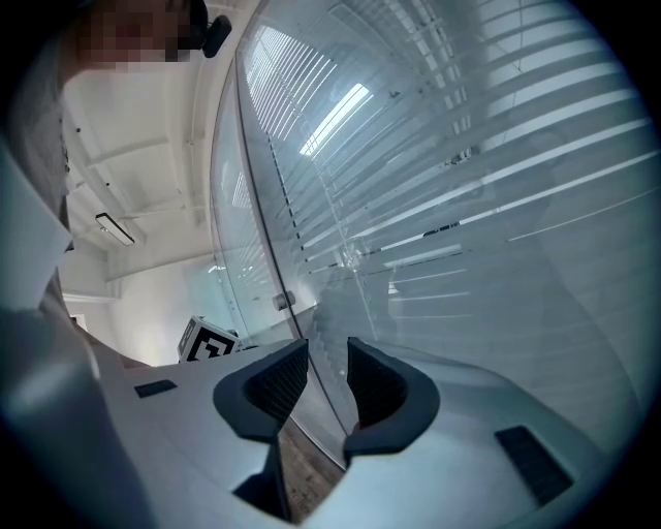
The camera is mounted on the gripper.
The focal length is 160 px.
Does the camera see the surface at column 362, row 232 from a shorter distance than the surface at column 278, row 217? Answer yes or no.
yes
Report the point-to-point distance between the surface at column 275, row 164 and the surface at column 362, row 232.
233 mm
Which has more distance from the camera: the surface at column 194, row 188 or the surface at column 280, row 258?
the surface at column 194, row 188
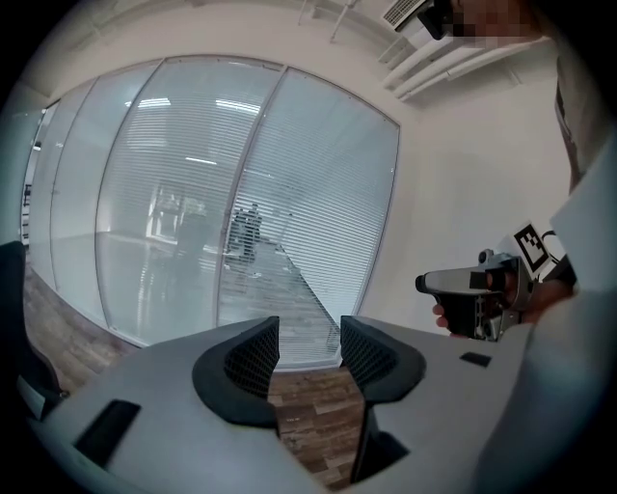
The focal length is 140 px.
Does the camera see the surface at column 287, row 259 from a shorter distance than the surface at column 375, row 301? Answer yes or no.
yes
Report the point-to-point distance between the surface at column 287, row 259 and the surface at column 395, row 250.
921 mm
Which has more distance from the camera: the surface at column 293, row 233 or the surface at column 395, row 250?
the surface at column 395, row 250
